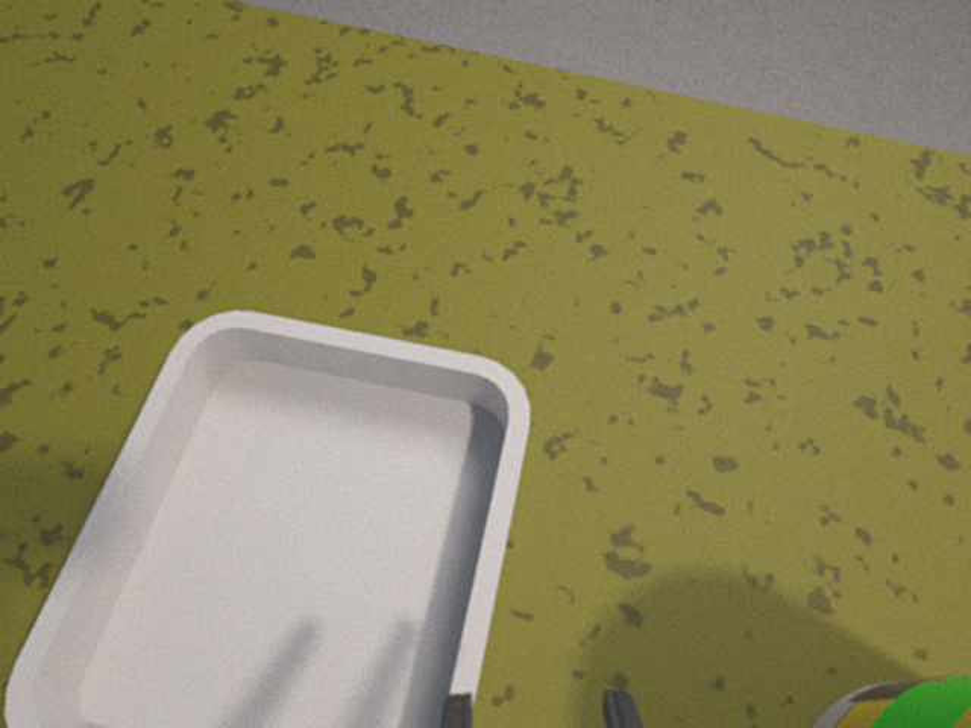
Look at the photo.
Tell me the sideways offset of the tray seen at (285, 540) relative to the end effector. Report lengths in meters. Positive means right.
-0.064
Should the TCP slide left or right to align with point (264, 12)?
left
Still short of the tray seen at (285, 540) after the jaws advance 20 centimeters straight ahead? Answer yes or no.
No.
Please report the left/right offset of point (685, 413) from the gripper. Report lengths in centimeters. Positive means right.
+6.0
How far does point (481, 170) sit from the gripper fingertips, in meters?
0.208
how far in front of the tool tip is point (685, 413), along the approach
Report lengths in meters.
0.117
